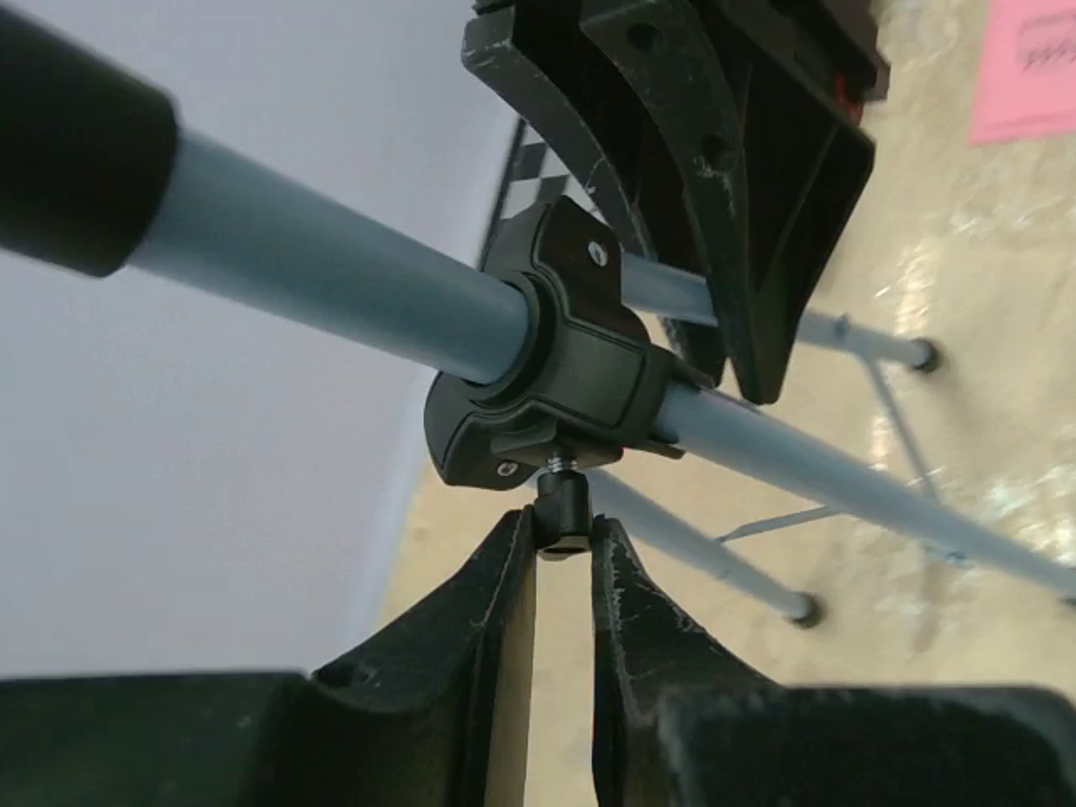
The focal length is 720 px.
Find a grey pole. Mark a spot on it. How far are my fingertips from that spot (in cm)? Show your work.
Where the fingertips would meet: pixel (564, 528), depth ≈ 14.8 cm
Grey pole: pixel (253, 239), depth ≈ 9.2 cm
Ahead = object depth − fingertip depth = 9.2 − 14.8 = -5.6 cm
Right of the fingertips ≈ -3.7 cm
Down from the fingertips ≈ -4.6 cm
Straight-line distance = √(ahead² + right² + down²) = √((-5.6)² + (-3.7)² + (-4.6)²) = 8.1 cm
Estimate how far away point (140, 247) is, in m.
0.08
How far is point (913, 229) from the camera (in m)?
0.43
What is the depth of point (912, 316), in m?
0.42
